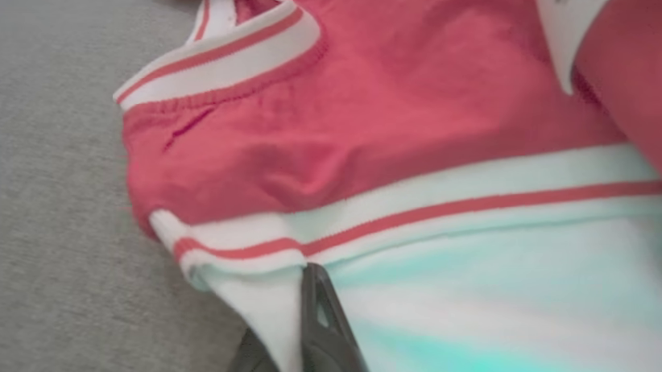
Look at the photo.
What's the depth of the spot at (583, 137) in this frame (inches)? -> 4.6 inches
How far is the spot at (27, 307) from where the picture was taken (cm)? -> 9.1 centimeters
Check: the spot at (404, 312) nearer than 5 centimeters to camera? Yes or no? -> no
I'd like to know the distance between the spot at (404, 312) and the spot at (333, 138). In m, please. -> 0.056 meters
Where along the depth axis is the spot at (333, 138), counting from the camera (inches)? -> 4.7 inches
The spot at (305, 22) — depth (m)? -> 0.154 meters
